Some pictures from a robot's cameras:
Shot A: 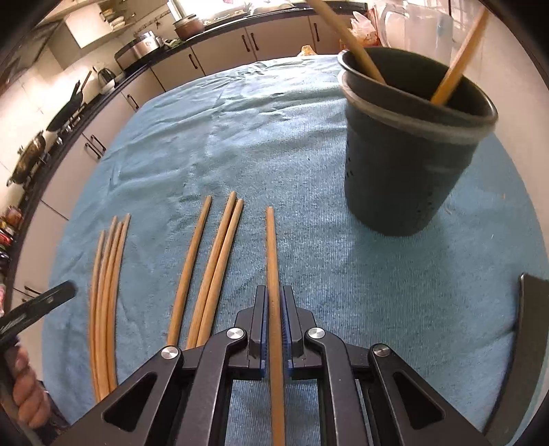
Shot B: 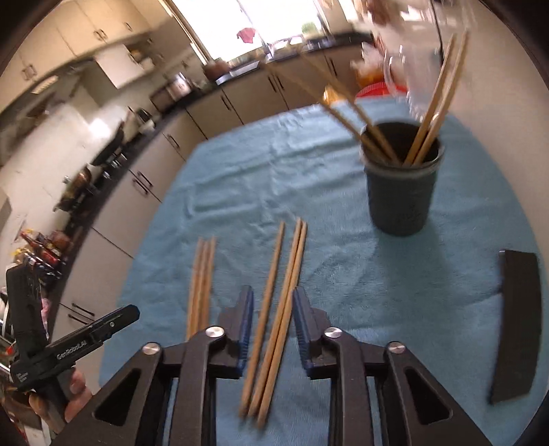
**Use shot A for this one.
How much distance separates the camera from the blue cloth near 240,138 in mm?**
206 millimetres, roughly.

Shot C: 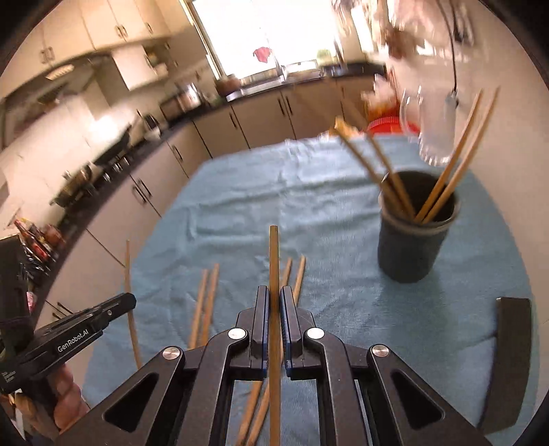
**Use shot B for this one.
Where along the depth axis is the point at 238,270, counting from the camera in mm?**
262 millimetres.

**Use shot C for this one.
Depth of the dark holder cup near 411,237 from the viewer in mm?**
148 millimetres.

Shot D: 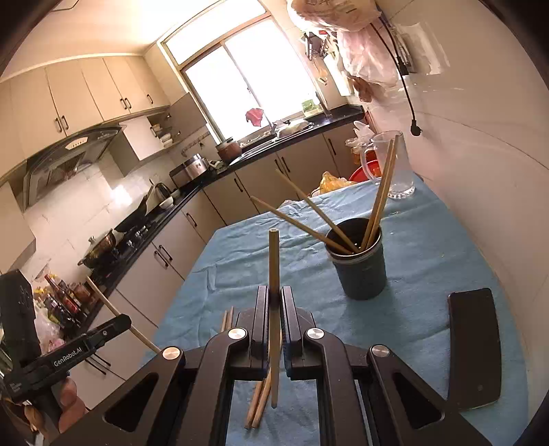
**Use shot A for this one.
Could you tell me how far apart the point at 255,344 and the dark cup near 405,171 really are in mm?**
~94 millimetres

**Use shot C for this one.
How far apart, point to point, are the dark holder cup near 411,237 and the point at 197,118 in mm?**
About 1671 millimetres.

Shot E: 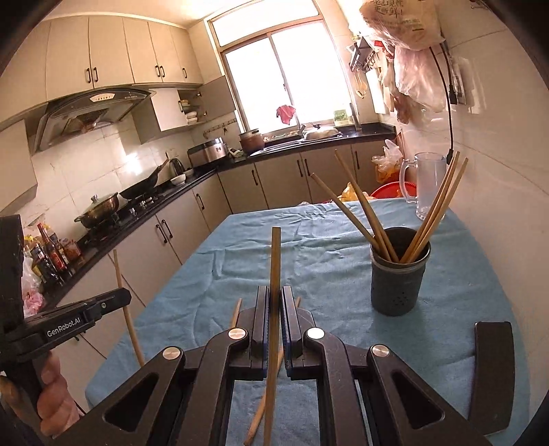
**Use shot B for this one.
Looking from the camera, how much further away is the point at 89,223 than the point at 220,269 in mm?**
Estimated 433 millimetres.

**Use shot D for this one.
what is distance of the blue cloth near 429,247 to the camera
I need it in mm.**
Depth: 289 millimetres.

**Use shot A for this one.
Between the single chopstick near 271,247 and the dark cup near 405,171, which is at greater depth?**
Probably the single chopstick.

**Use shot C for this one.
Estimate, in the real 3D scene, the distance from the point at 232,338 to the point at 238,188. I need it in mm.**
I'd say 392 millimetres.

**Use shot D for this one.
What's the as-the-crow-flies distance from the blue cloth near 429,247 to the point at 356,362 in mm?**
Roughly 333 millimetres.

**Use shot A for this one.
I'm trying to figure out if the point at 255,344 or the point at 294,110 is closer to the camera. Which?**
Should be the point at 255,344.

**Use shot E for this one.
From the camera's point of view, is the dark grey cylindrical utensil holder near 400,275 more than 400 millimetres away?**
no

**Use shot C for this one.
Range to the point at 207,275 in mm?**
I'd estimate 300 millimetres.

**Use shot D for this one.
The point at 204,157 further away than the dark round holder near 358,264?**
yes

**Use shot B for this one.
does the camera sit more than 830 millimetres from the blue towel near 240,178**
no

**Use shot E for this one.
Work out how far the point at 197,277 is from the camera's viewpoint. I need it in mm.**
Its depth is about 459 millimetres.

